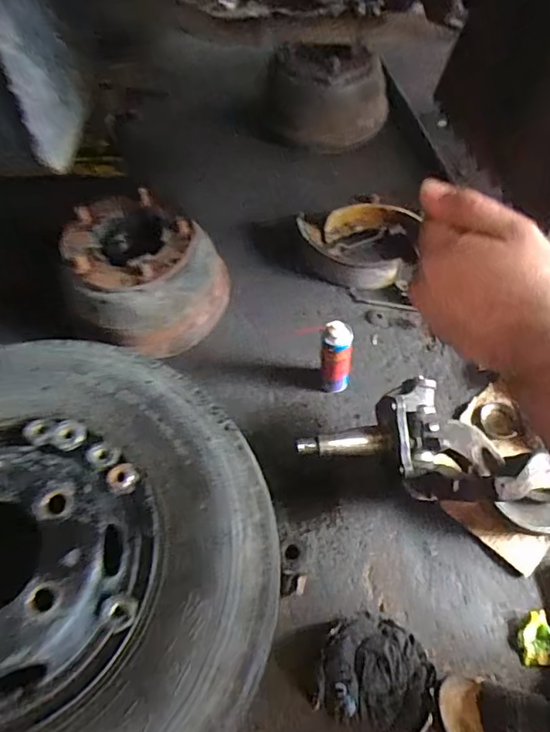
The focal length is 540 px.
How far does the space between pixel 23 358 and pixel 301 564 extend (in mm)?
555

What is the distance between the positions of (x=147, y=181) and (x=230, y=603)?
1099 millimetres

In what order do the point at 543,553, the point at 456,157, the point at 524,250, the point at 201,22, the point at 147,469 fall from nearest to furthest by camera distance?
1. the point at 524,250
2. the point at 147,469
3. the point at 543,553
4. the point at 201,22
5. the point at 456,157

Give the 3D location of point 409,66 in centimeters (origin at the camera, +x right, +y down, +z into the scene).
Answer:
(37.9, -84.3, 152.9)

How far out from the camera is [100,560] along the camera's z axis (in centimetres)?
70.2

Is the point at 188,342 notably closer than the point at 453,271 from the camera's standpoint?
No

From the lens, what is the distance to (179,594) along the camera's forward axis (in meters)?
0.679

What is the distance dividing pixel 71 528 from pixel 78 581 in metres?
0.068

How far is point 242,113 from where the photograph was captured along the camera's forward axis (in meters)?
1.519

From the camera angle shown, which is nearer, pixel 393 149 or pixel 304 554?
pixel 304 554

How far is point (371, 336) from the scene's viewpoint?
111.9 cm

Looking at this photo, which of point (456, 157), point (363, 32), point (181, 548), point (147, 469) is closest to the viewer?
point (181, 548)

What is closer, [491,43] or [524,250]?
[524,250]

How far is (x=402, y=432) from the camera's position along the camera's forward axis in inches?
33.20

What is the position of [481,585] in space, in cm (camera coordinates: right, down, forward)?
(33.6, 35.8, 86.6)

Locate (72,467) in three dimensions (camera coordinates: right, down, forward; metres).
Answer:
(-0.285, 0.143, 0.767)

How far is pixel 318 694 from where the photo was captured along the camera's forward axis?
0.741 metres

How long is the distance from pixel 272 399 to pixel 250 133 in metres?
0.844

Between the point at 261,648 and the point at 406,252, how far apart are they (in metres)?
0.885

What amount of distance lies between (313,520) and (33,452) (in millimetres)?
461

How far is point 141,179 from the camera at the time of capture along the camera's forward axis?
55.63 inches

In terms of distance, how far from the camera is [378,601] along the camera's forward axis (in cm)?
84.5

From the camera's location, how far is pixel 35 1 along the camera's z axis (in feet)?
2.488
